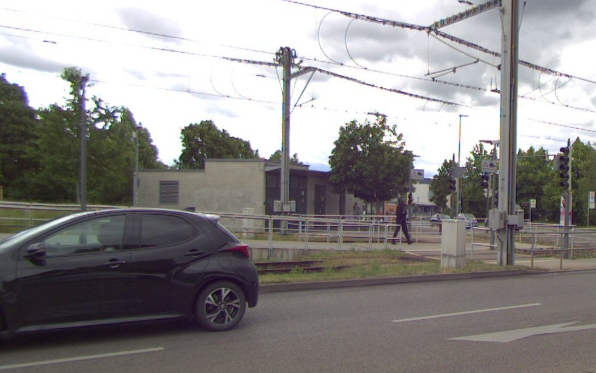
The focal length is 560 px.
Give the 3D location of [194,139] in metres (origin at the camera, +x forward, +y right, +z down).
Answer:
(55.15, -9.37, -4.13)

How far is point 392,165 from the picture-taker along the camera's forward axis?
34.1m

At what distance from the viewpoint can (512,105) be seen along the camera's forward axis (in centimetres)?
1430

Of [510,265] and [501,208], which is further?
[501,208]

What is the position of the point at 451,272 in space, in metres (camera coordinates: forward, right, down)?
(12.17, 3.45, 1.87)

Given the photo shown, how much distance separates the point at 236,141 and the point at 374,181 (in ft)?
103

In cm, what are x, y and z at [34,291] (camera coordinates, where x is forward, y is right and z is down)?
(640, -270, 106)

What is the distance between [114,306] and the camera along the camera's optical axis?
665 cm

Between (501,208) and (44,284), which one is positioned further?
(501,208)

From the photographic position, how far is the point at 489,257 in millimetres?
16110

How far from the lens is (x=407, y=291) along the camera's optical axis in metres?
9.72

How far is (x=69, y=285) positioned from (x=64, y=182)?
35.1 m

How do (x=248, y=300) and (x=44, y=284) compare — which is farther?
(x=248, y=300)

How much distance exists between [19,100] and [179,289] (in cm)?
3694

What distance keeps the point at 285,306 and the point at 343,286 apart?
2192 millimetres

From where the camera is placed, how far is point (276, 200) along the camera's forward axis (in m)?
26.3

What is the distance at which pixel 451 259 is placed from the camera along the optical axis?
13409mm

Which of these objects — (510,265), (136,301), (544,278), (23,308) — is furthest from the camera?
(510,265)

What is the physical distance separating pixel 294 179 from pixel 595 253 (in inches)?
793

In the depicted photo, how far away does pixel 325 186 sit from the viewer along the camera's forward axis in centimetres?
3933

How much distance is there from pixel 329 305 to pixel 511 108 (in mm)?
8647

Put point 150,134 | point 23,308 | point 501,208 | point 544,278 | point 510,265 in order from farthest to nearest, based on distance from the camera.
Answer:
point 150,134, point 501,208, point 510,265, point 544,278, point 23,308

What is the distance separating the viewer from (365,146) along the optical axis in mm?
34708
